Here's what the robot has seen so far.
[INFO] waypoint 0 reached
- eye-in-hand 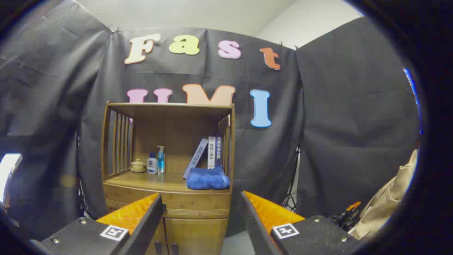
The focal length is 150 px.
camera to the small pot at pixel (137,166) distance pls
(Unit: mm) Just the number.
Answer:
710
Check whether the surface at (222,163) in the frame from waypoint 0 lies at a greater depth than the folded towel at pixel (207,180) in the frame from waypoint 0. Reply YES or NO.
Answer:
YES
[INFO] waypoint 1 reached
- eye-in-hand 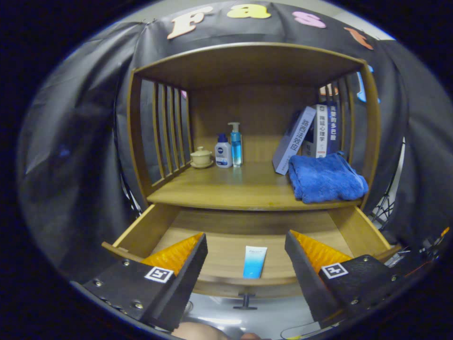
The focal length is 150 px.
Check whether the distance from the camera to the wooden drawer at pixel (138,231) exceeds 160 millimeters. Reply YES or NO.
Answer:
YES
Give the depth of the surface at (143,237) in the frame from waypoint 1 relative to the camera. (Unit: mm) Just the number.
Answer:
284
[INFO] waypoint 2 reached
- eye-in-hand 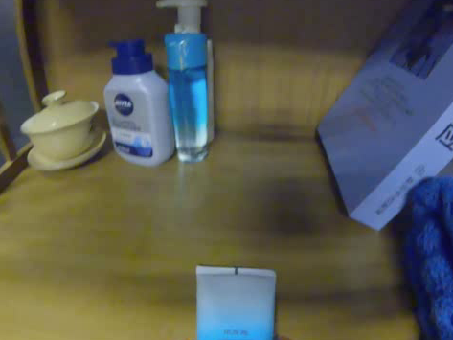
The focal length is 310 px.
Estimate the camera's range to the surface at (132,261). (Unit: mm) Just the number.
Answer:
196
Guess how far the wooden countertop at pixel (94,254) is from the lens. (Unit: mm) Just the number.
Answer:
202
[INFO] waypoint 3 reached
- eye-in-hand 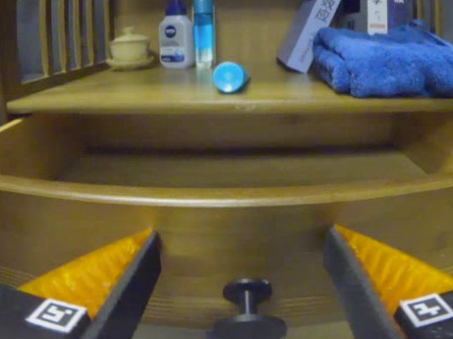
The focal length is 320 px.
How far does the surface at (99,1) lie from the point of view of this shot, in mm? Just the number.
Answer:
517
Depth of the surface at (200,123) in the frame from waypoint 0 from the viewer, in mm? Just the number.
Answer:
938
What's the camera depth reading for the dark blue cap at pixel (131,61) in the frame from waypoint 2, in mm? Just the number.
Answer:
244
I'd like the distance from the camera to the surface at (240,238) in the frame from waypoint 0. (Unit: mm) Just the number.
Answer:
1052
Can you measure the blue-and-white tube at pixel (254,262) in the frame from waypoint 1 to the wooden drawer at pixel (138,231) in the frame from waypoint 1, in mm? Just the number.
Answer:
262
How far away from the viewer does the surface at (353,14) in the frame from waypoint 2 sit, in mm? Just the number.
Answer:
274
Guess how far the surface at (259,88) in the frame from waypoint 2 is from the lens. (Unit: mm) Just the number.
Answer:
341
